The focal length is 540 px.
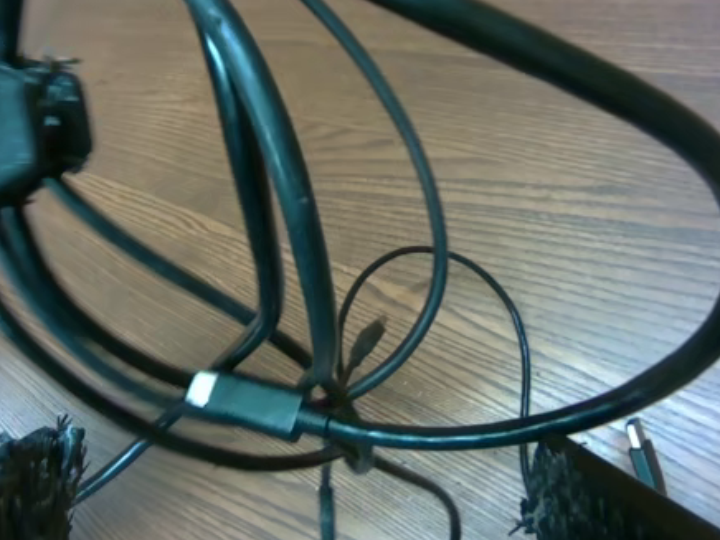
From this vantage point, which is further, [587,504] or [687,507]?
[687,507]

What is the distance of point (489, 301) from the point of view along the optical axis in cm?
39.1

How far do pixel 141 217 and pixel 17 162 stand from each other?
506 mm

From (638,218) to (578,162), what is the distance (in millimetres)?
59

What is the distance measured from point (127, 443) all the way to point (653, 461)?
15.73 inches

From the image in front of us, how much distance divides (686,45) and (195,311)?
0.442 m

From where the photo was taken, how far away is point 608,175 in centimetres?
39.2

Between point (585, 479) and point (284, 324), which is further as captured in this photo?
point (284, 324)

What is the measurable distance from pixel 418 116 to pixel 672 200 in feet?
0.665

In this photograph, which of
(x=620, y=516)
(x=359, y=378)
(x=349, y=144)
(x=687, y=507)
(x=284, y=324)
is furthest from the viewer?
(x=349, y=144)

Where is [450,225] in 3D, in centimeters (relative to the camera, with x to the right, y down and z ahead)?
(6.8, -3.5, 42.2)

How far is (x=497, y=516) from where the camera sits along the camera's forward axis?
0.344 m

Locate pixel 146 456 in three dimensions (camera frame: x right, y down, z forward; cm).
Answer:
(-18.6, 16.2, 45.2)

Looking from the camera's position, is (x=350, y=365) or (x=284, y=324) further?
(x=284, y=324)

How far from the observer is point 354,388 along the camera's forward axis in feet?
1.294

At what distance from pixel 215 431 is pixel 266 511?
0.253 ft

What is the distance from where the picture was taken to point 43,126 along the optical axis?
0.085 m

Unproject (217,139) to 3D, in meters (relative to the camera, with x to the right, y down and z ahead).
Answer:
(-0.152, -0.138, 0.555)

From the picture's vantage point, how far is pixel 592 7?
0.442 m

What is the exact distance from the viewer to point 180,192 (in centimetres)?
54.7

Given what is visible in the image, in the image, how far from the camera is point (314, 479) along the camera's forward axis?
0.392 metres

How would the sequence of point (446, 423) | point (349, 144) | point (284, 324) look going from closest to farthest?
point (446, 423) < point (284, 324) < point (349, 144)

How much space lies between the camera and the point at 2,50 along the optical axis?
0.085 meters
